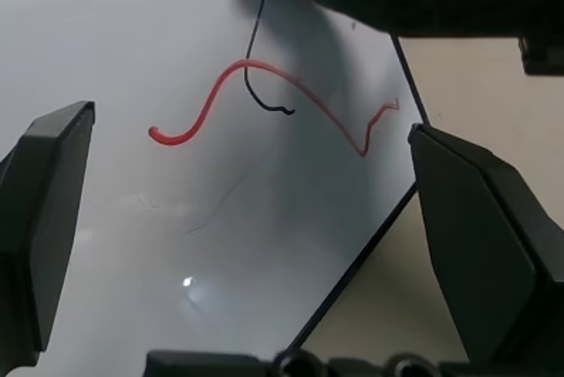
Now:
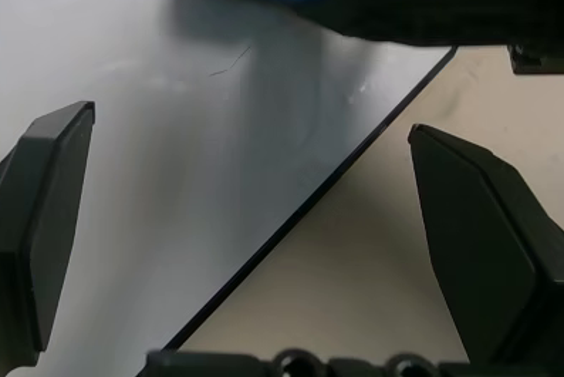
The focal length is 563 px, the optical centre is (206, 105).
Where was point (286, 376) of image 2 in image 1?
on the gripper
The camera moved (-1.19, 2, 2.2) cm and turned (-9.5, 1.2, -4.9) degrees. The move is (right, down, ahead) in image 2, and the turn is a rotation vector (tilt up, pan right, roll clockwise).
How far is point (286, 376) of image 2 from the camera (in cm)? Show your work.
Same point in image 1: it moves with the camera, so can't triangulate
Depth by eye: about 5.9 cm
